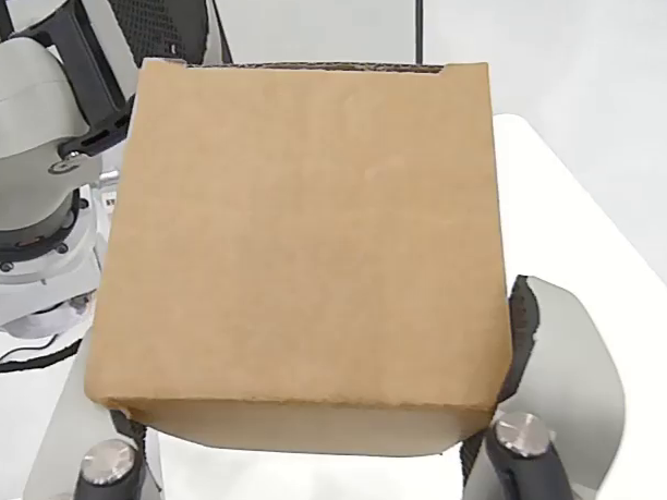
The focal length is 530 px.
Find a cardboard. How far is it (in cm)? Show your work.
Pixel: (304, 285)
Edges: (106, 255), (502, 260)
Span in the image = √((502 - 106)² + (260 - 255)²) = 396 px
True span ≈ 7.9 cm
Depth = focal length · true span / span in the image = 530 · 7.9 / 396 = 10.6 cm
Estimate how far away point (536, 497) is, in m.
0.08
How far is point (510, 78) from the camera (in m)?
1.99
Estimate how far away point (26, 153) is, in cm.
17.9
